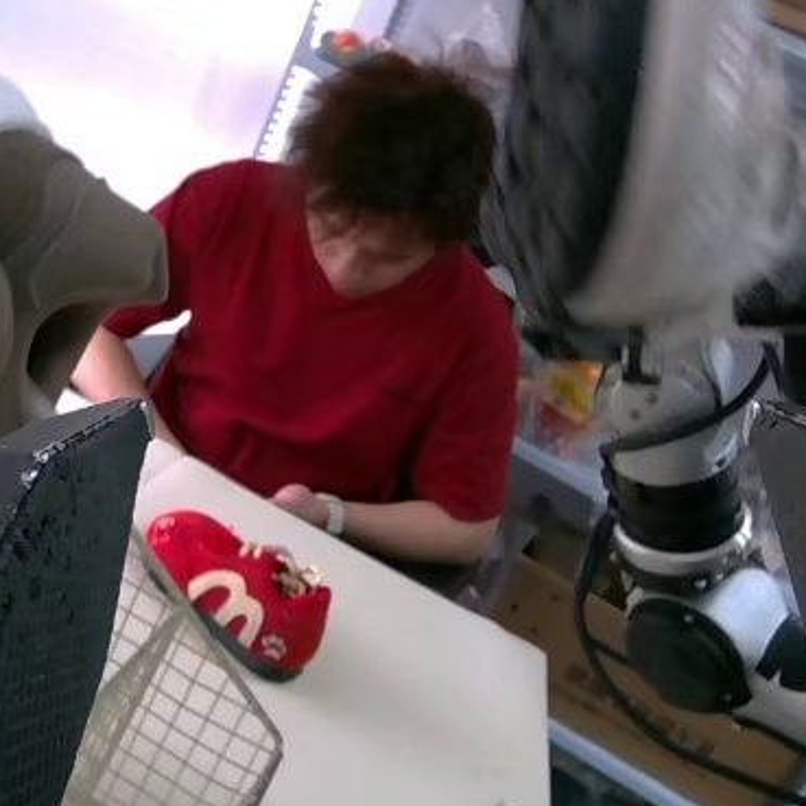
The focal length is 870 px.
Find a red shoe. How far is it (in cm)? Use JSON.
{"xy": [265, 606], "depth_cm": 56.2}
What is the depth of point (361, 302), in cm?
103.6
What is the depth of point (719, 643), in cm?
40.8
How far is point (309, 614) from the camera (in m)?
0.572
